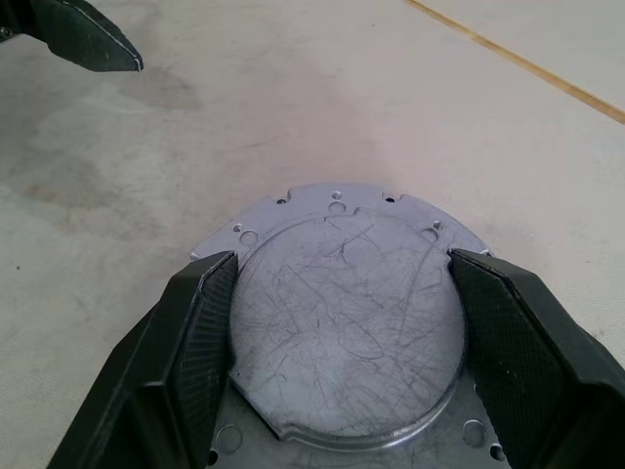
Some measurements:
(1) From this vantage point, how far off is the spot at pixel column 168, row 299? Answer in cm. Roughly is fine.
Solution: 7 cm.
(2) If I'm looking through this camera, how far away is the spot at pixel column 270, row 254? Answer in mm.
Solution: Maybe 102 mm.
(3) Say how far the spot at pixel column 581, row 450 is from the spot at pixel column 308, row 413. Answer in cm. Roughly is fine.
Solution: Somewhere around 5 cm.
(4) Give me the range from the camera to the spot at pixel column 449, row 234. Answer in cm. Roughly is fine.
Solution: About 11 cm.
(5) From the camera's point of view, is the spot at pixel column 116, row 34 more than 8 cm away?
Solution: yep
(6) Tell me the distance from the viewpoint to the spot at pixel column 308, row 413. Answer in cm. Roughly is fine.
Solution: Maybe 8 cm.
